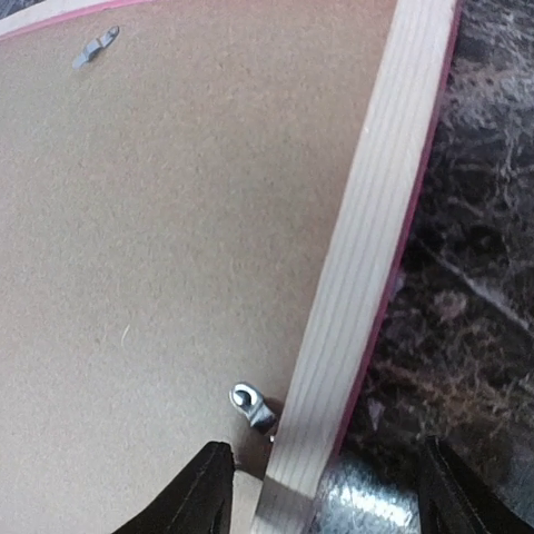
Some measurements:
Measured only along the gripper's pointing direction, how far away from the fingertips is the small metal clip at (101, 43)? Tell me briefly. About 88 mm, forward only.
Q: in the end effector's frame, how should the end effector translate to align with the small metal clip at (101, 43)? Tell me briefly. 95 mm to the left and 119 mm up, roughly.
